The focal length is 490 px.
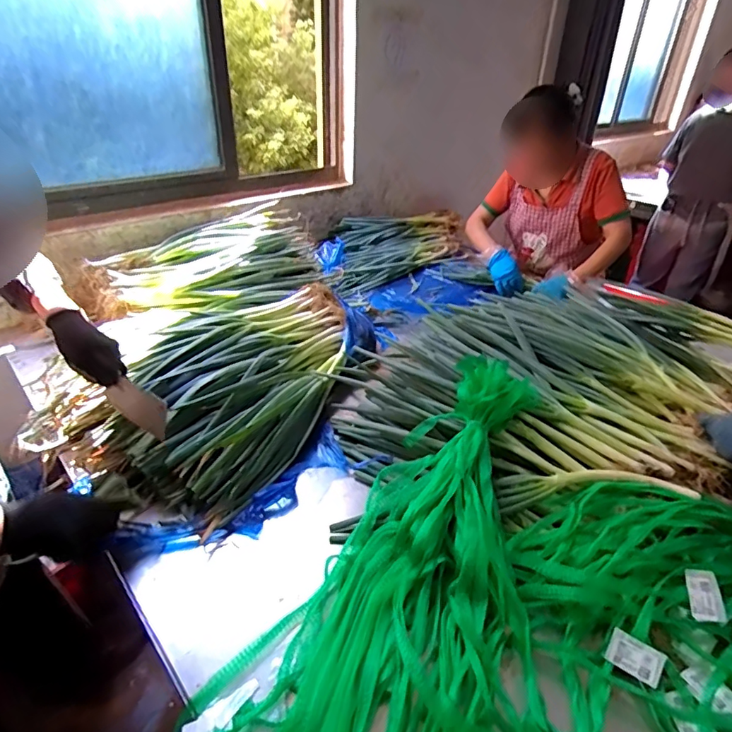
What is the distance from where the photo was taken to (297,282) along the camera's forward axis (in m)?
1.467

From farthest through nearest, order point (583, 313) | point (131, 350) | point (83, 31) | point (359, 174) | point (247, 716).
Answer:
point (359, 174)
point (83, 31)
point (583, 313)
point (131, 350)
point (247, 716)

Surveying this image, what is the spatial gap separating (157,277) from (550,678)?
1.254 metres

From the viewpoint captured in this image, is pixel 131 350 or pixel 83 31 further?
pixel 83 31

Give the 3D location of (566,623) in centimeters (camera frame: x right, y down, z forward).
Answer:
(27.0, 34.7, 66.1)

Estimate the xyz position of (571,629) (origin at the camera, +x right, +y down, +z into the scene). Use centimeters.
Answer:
(27.7, 35.4, 65.9)

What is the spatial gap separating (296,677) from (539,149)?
1592 millimetres

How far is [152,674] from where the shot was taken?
140.9cm

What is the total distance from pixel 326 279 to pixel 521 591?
1.043 m

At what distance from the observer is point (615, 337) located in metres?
1.093

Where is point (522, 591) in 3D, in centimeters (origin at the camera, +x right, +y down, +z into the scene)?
(22.0, 31.7, 69.0)

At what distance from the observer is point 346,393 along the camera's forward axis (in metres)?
1.137

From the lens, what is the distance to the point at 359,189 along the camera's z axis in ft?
6.867

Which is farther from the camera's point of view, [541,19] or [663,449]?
[541,19]

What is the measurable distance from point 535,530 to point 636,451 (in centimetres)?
23.9

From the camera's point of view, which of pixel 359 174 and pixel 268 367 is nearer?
pixel 268 367

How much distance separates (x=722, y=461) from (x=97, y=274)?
1445 millimetres

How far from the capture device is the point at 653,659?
608mm

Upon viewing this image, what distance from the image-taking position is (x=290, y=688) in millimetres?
588

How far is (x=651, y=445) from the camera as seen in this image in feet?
2.770

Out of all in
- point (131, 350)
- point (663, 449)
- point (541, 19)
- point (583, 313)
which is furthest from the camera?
point (541, 19)

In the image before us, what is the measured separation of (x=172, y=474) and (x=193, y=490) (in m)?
0.046

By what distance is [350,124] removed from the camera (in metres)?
1.911
